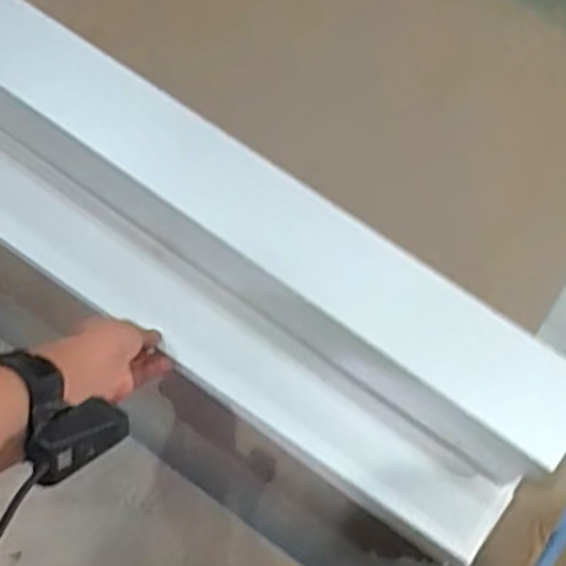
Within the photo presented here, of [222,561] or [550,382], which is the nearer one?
[550,382]

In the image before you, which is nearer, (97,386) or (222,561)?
(97,386)

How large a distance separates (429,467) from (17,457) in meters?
0.365

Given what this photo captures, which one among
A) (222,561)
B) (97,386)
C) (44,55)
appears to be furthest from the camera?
(222,561)

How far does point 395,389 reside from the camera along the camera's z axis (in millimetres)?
687

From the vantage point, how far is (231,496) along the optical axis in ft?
2.516

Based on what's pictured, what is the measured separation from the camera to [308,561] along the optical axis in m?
0.742

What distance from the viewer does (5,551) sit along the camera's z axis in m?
0.734

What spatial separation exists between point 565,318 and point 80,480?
55.5cm

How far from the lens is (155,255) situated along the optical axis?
0.731 metres

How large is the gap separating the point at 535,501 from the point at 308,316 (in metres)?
0.311

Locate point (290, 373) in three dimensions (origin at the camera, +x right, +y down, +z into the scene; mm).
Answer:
(6, 89, 709)

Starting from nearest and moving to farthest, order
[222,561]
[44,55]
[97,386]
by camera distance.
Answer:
[97,386], [44,55], [222,561]

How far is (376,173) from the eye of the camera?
112.0 centimetres

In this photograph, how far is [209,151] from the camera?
2.101ft

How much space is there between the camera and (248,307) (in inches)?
27.82

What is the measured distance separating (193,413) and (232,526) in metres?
0.125

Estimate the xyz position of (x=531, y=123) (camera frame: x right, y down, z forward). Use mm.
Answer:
(329, -212, 1029)

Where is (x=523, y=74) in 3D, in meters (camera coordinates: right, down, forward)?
(0.315, -0.274, 1.020)

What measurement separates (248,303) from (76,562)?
12.82 inches

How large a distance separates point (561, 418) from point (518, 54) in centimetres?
61.9

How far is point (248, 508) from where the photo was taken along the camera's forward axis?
0.762 metres
